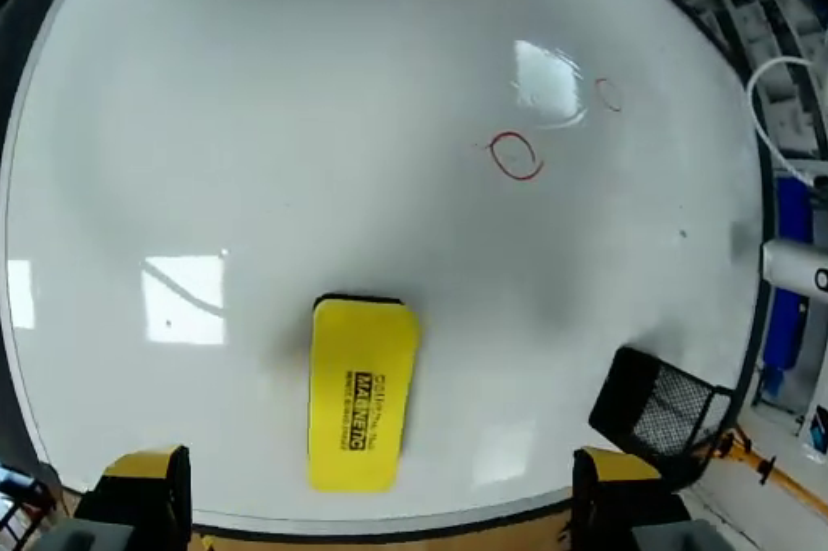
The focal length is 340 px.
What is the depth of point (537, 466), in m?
0.23
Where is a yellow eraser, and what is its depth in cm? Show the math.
Pixel: (364, 338)
Endpoints: (311, 392), (406, 398)
Apparent span = sqrt((406 - 311)^2 + (398 - 392)^2) = 95 px
True span: about 4.7 cm
Depth = focal length * true span / apparent span = 340 * 4.7 / 95 = 16.8 cm
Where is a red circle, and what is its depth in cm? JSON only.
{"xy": [515, 136], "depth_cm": 17.3}
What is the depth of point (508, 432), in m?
0.22
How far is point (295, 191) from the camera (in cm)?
16.0
